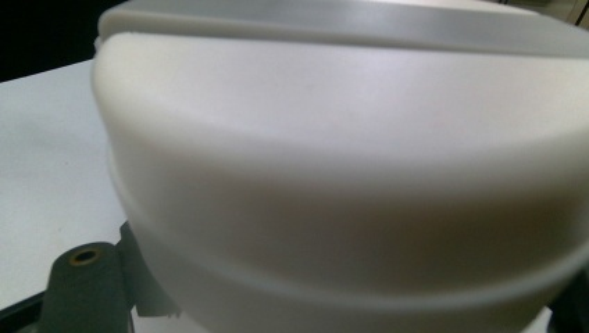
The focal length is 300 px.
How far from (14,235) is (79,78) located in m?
0.237

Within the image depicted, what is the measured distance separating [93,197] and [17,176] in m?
0.065

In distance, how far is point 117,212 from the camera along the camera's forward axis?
181mm

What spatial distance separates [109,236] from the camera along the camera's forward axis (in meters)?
0.167

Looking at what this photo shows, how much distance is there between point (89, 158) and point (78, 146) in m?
0.024

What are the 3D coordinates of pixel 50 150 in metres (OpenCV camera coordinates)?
(-0.187, -0.012, 0.230)

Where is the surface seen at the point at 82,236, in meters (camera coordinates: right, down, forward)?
(-0.118, 0.039, 0.167)

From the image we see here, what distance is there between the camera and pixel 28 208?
0.601 ft

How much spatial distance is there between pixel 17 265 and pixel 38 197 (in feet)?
0.175

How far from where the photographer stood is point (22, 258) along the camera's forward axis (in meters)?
0.156

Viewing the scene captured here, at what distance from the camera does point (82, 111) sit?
28.1cm

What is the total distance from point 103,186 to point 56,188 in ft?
0.101

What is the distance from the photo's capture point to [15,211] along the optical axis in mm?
181

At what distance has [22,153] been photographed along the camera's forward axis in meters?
0.228

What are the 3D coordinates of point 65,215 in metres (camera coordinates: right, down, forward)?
(-0.136, 0.030, 0.179)

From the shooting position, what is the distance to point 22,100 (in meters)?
0.295

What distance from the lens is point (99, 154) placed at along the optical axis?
0.227 meters
